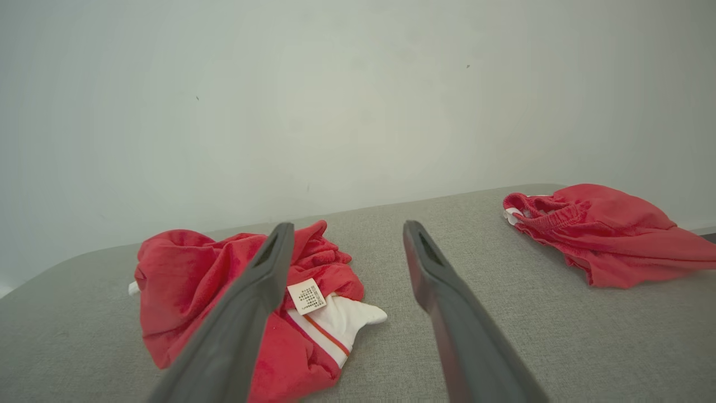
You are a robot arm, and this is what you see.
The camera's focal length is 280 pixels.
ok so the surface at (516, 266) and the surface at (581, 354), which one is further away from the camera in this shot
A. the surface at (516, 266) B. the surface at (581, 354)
A. the surface at (516, 266)
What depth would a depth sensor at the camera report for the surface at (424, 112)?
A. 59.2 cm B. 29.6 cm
A. 59.2 cm
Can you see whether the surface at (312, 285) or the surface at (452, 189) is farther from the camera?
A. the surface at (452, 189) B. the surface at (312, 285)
A. the surface at (452, 189)
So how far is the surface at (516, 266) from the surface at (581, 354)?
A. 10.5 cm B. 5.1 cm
A. 10.5 cm
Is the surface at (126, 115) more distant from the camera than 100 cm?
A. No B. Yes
A. No
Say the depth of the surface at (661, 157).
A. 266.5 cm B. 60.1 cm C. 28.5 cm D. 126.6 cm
B. 60.1 cm
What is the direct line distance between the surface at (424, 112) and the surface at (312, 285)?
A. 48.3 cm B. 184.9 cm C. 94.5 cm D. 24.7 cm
A. 48.3 cm
